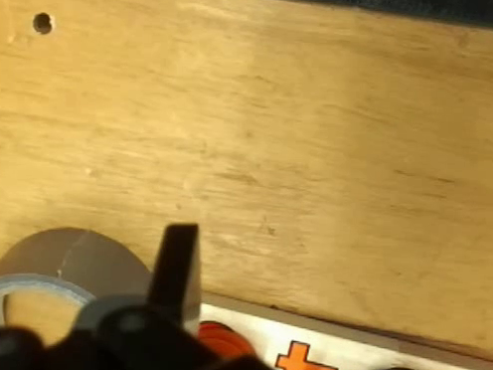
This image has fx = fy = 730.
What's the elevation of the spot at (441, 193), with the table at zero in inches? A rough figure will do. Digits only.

0

